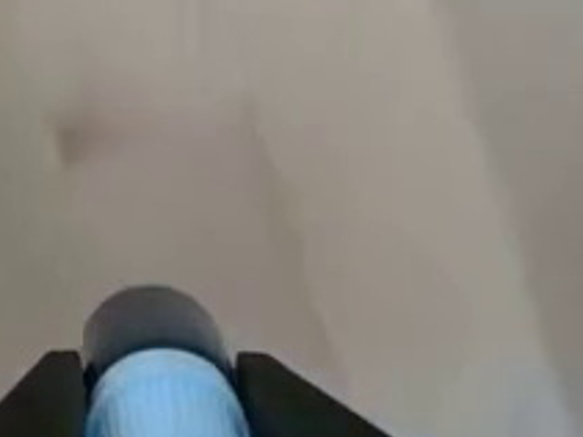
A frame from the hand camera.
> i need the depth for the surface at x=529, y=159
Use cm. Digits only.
22
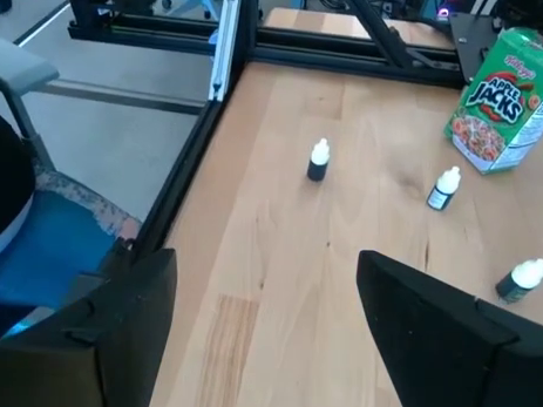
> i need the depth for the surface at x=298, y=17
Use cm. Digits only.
65
